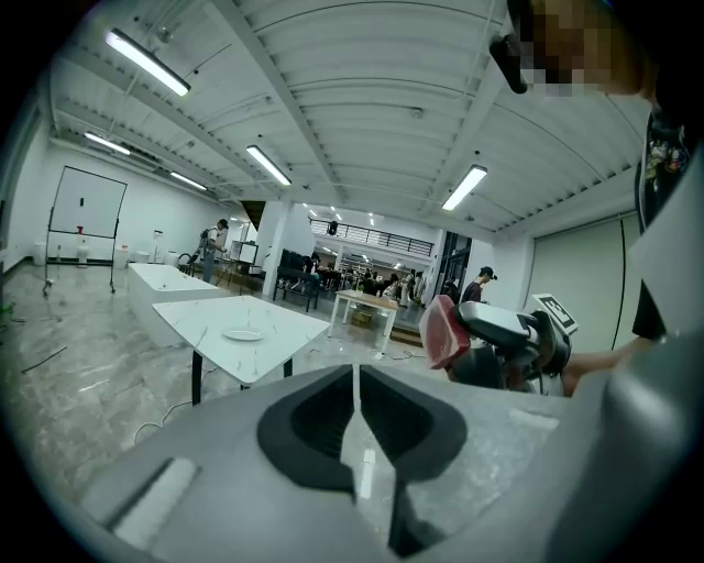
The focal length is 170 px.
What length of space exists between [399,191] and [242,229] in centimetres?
519.9

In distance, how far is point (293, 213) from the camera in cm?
457.1

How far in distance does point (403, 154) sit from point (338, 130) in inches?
39.35

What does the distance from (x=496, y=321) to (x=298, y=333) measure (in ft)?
2.715

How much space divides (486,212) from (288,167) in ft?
14.028

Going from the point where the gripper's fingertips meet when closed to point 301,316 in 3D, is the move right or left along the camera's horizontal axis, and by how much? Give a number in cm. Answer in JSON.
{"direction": "left", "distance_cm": 35.9}

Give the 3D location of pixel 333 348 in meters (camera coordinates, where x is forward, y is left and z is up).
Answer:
(2.406, 0.302, -1.006)

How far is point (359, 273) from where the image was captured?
512.2 cm

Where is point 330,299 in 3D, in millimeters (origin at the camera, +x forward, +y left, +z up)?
(4790, 678, -523)

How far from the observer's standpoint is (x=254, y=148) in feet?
6.394

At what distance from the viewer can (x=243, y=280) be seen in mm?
4382

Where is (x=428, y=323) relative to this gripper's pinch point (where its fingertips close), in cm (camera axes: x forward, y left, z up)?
(7.2, -8.0, 0.4)

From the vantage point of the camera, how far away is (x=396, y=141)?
6.015ft

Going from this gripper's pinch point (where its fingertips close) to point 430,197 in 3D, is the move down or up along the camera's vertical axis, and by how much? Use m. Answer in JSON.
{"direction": "up", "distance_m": 1.740}

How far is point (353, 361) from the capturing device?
2.149 meters

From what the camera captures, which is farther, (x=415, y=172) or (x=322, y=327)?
(x=415, y=172)

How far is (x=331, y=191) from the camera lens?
12.481 feet

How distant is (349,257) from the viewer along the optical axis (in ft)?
17.347

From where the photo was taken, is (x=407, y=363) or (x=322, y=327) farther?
(x=407, y=363)

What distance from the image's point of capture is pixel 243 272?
14.565ft

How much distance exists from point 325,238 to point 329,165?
263.6 centimetres

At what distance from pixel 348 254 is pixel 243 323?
4.696m

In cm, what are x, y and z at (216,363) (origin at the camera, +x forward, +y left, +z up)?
(38.6, 41.5, -24.7)

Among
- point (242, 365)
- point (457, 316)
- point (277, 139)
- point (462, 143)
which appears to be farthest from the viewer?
point (277, 139)

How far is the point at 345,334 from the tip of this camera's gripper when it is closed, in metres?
3.085

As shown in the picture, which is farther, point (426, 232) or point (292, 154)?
point (426, 232)

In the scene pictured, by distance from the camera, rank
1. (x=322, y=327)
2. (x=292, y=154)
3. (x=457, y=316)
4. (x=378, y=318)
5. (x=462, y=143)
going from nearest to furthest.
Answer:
(x=457, y=316) < (x=322, y=327) < (x=462, y=143) < (x=292, y=154) < (x=378, y=318)
